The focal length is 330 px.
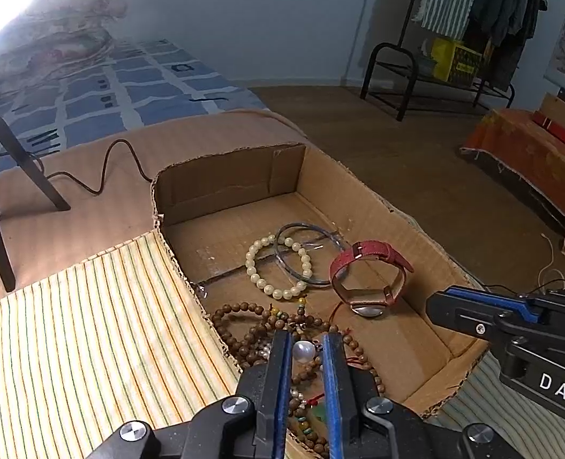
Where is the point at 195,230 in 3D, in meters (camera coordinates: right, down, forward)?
(-0.081, 0.000, 0.304)

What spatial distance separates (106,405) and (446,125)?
2104mm

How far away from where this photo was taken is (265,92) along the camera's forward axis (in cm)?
168.1

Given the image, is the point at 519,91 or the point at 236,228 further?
the point at 519,91

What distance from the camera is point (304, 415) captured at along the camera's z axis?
18.5 centimetres

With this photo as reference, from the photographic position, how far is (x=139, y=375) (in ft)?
0.650

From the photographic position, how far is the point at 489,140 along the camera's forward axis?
4.219ft

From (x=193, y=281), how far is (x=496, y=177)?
1558 mm

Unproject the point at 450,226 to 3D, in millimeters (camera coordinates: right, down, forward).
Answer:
(550, -17, 988)

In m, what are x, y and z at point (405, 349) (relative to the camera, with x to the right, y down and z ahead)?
(0.096, 0.093, 0.234)

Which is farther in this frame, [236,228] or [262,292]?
[236,228]

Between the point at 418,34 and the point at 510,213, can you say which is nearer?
the point at 510,213

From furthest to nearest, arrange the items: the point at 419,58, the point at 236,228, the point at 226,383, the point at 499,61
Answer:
the point at 499,61
the point at 419,58
the point at 236,228
the point at 226,383

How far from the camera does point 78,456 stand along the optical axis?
14.4 cm

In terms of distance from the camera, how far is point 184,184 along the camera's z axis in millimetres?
293

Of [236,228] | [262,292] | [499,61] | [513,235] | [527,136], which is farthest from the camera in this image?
[499,61]

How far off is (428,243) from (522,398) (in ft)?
0.569

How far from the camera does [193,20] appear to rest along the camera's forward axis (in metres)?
1.296

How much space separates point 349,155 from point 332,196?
0.977 metres

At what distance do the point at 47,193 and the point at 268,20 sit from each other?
5.246 ft

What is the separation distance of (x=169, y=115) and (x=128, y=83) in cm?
29.0

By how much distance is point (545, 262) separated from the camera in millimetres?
921

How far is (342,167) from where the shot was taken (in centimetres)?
31.2
